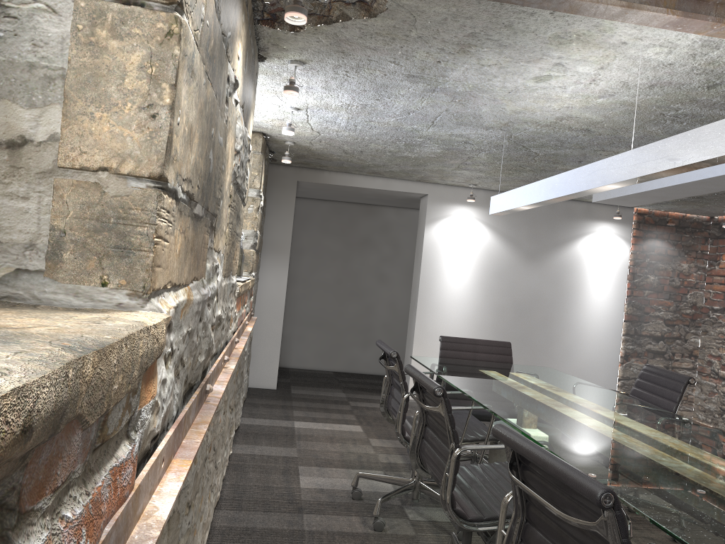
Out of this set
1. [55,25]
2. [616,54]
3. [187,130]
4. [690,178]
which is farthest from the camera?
[690,178]

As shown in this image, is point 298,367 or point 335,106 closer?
point 335,106

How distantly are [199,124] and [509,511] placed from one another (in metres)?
1.58

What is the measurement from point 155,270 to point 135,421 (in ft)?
0.81

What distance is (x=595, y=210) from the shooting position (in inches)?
253

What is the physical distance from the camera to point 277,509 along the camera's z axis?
304 centimetres

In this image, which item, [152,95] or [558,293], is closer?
[152,95]

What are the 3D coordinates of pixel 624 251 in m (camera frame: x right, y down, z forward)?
(2.71, -0.22, 6.48)

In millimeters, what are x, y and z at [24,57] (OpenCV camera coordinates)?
(-520, -330, 965)

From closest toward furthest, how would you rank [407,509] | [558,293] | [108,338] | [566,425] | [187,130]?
[108,338] < [187,130] < [566,425] < [407,509] < [558,293]

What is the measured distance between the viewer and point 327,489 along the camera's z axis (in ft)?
11.1

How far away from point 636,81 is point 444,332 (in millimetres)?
3752

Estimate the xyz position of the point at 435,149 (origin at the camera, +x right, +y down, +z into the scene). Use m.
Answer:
(0.54, -0.90, 4.61)

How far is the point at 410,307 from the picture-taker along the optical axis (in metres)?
6.47

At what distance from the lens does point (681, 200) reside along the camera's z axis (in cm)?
572

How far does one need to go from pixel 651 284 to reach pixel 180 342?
18.7ft

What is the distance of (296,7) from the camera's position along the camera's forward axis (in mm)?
2041

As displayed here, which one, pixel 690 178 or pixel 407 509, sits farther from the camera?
pixel 690 178

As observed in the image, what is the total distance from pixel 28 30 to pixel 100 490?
27.8 inches

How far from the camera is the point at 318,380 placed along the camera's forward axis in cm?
674

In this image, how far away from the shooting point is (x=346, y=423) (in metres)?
4.92

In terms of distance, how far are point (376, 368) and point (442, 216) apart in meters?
2.24

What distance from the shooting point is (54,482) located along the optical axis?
0.57 metres
